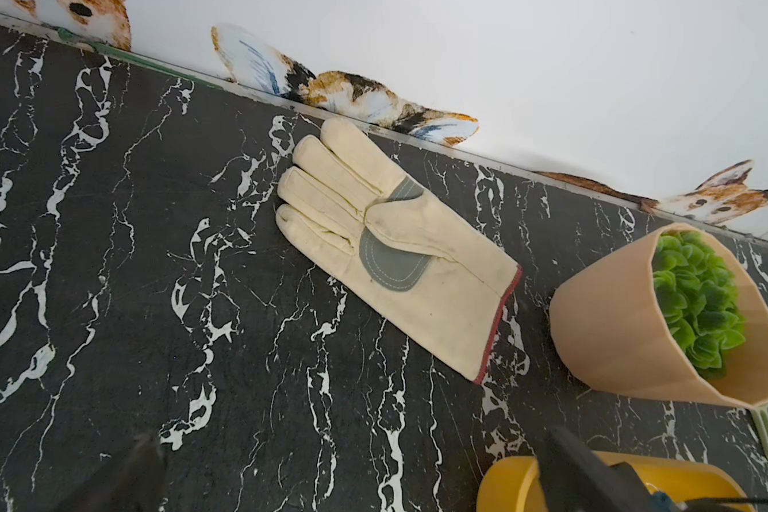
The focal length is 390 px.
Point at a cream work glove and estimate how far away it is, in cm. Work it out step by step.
Pixel: (361, 219)
Endpoints: (293, 160), (496, 327)
Span in the image = √((496 - 293)² + (327 - 160)²) = 263 px
Physical span ≈ 24.1 cm
Depth = focal length × physical span / span in the image = 390 × 24.1 / 263 = 35.7 cm
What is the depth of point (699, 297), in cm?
29.8
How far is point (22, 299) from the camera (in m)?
0.259
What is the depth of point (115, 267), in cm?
28.5
